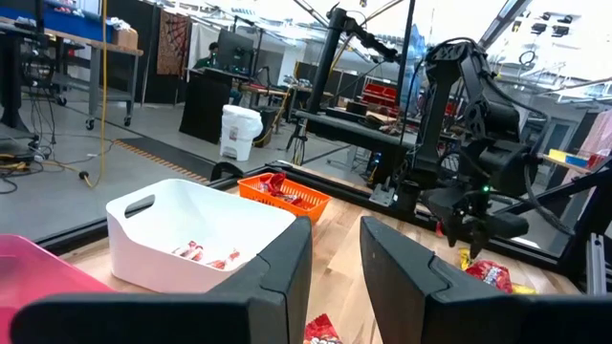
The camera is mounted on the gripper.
From the viewpoint of this photo, pixel (517, 33) is fourteen feet away.
Looking through the camera, pixel (544, 92) is about fourteen feet away.
Measured point to point, pixel (544, 92) and pixel (292, 305) are eighteen feet apart.
The depth of pixel (247, 43) is fifteen feet.
Ranking pixel (111, 48) and pixel (46, 225) by depth, the farther comes out as pixel (111, 48).
Pixel (46, 225) and pixel (247, 43) sit about eleven feet from each other.
Pixel (94, 116) lies at roughly thirteen feet from the camera.
